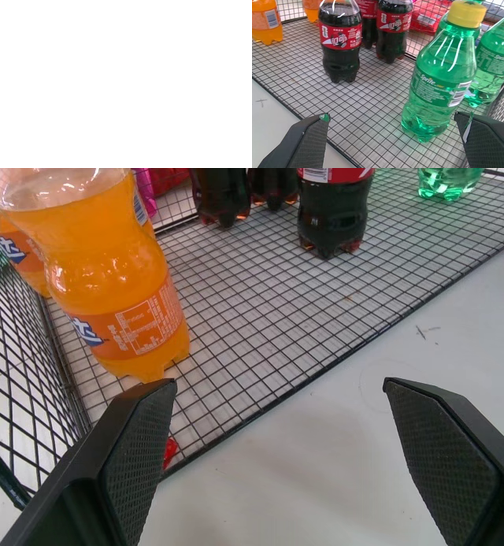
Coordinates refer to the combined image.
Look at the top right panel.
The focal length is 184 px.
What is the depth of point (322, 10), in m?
0.24
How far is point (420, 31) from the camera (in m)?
0.47
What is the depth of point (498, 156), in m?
0.07
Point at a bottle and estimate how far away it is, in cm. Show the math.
Position in the image: (441, 76)
Endpoints: (417, 56), (470, 83)
Apparent span = sqrt((470 - 417)**2 + (83 - 56)**2) = 59 px
Actual span ~ 5.8 cm
Distance from the camera = focal length * actual span / apparent span = 184 * 5.8 / 59 = 18.1 cm
